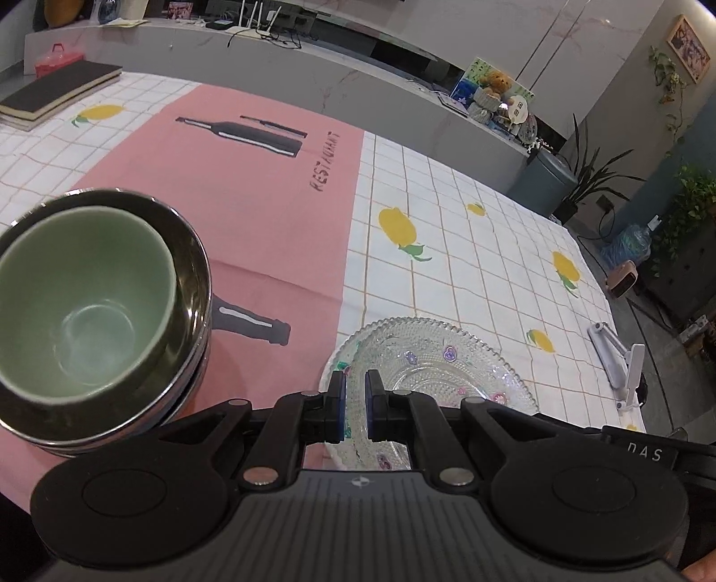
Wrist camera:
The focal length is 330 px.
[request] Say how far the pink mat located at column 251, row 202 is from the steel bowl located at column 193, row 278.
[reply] About 0.198 m.
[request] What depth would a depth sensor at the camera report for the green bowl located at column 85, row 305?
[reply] Close to 0.131 m.
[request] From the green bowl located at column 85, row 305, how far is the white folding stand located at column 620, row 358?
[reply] I get 0.592 m.
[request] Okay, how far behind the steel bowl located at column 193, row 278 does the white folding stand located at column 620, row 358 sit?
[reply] The white folding stand located at column 620, row 358 sits 0.251 m further back.
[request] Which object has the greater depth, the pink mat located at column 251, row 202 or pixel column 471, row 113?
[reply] Pixel column 471, row 113, I'd say.
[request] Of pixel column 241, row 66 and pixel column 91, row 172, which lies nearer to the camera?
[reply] Pixel column 91, row 172 is nearer the lens.
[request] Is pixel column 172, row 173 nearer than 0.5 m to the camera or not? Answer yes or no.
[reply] yes
